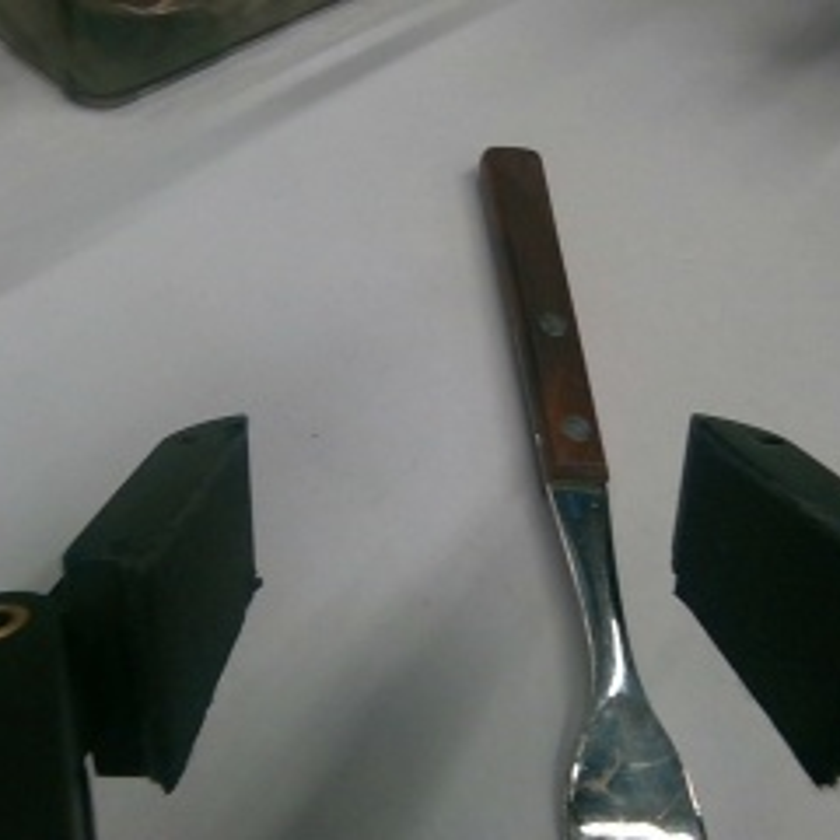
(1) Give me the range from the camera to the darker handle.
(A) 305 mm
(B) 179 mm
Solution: (B) 179 mm
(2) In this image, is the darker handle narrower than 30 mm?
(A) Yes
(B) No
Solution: (A) Yes
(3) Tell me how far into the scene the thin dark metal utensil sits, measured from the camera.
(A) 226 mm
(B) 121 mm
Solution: (B) 121 mm
